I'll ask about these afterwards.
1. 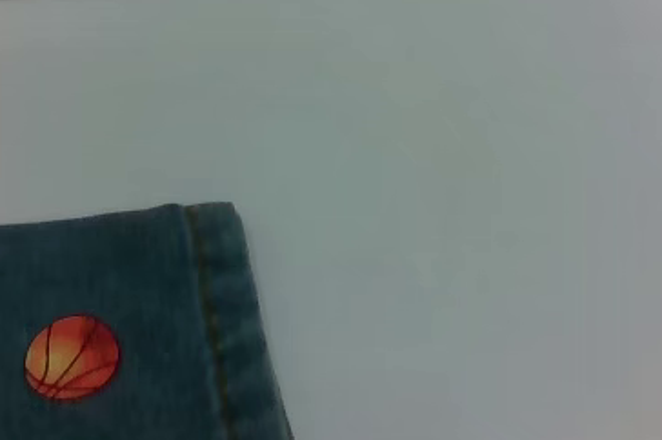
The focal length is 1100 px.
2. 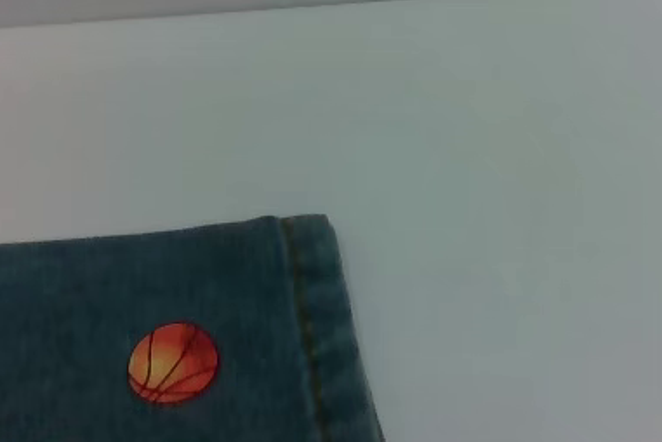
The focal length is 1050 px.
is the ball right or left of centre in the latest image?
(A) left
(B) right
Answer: (A)
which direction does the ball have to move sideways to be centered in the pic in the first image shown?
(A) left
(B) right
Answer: (B)
